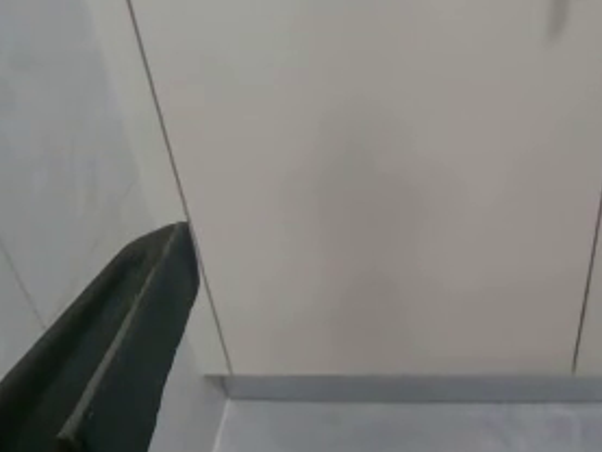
Work out how far the surface at x=374, y=390 is from the camera's viewpoint. -> 0.900 m
Using depth, how far is the surface at x=518, y=420 from the surface at x=479, y=320? -> 0.201 m
The surface at x=587, y=294 vs the surface at x=283, y=1: is the first one nearer the camera? -> No
How far does the surface at x=479, y=320 lie from the point of view of this shot? -> 0.738 m
Work out which of the surface at x=31, y=320 and the surface at x=518, y=420 is closer to the camera. -> The surface at x=31, y=320
Please report the distance between the lens and the surface at x=344, y=307. -> 0.752 m
